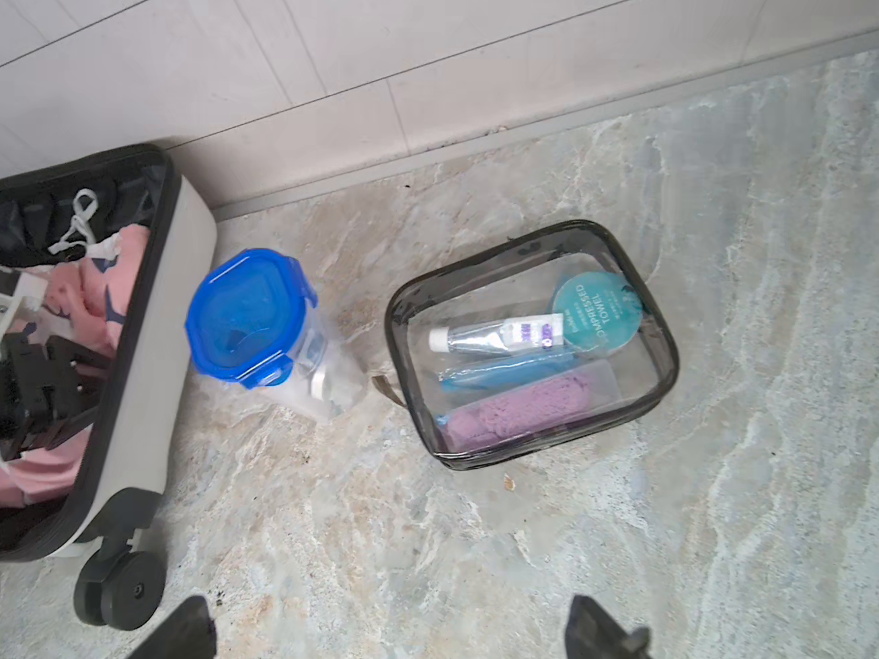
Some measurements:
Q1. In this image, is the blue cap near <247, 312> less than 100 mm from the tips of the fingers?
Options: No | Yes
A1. No

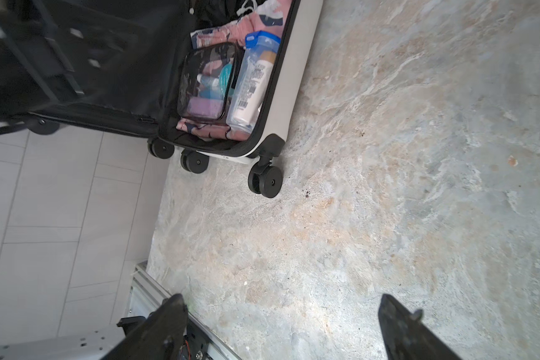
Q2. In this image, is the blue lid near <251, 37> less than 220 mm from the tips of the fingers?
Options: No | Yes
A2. No

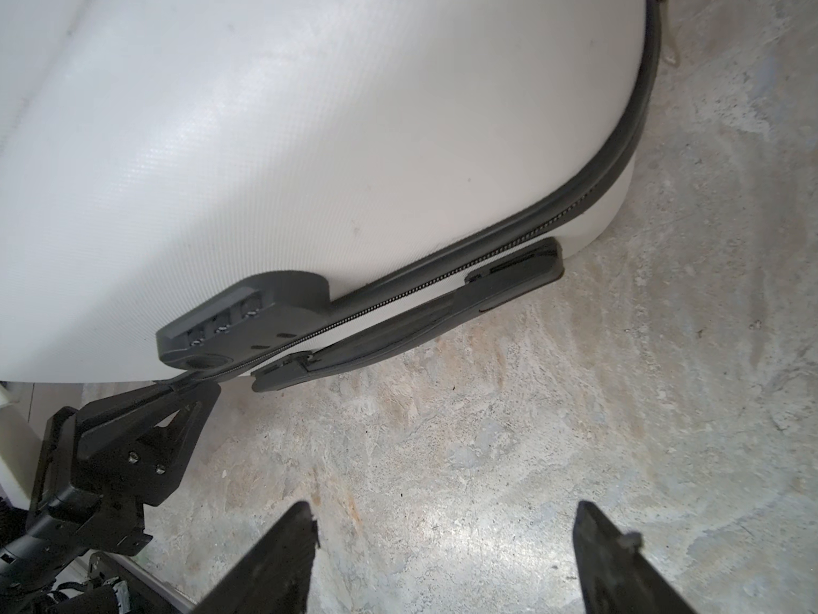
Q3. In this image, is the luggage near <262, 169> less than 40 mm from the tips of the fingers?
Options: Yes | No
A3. No

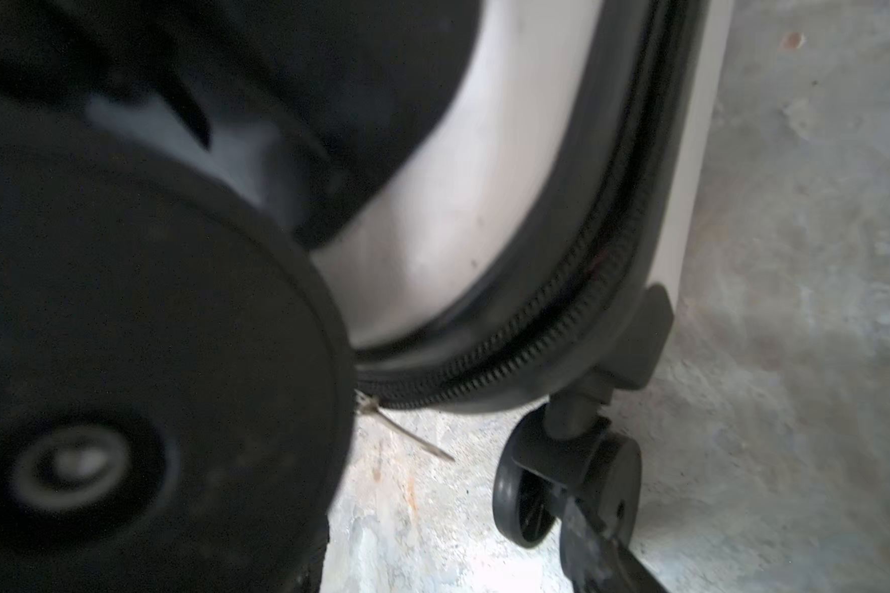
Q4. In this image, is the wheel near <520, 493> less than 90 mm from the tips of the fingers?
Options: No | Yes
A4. Yes

